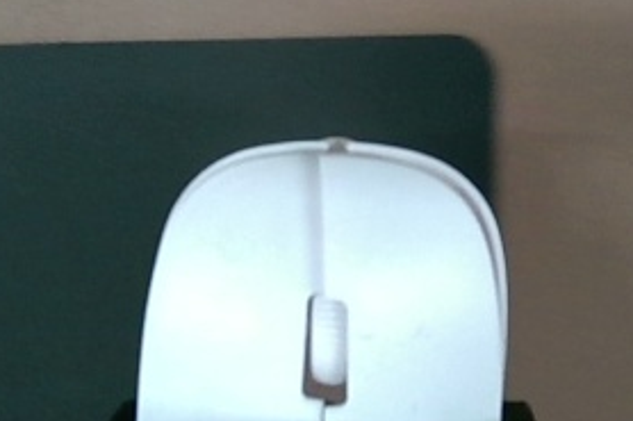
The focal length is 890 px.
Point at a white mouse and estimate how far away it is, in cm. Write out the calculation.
Pixel: (322, 358)
Endpoints: (137, 409), (499, 409)
Apparent span = 499 - 137 = 362 px
Real span: about 5.8 cm
Depth = focal length * real span / apparent span = 890 * 5.8 / 362 = 14.3 cm
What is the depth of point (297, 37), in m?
0.218
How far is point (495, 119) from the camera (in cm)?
21.9
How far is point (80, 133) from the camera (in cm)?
22.2
